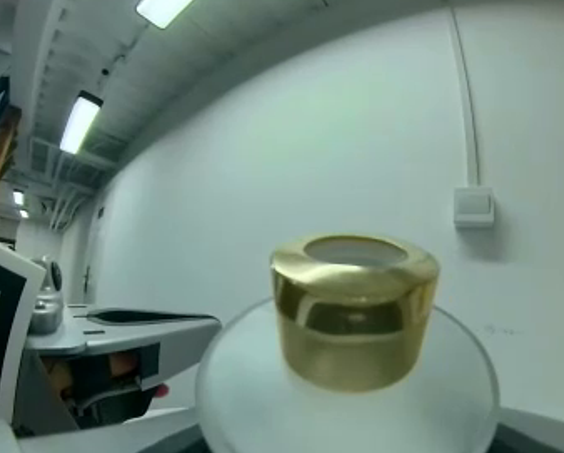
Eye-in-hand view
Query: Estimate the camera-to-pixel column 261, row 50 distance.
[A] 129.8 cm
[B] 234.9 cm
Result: A
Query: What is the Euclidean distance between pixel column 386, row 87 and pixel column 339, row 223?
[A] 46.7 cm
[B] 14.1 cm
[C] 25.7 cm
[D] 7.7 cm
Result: A
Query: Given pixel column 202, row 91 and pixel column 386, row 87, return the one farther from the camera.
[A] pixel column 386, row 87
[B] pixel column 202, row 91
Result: B
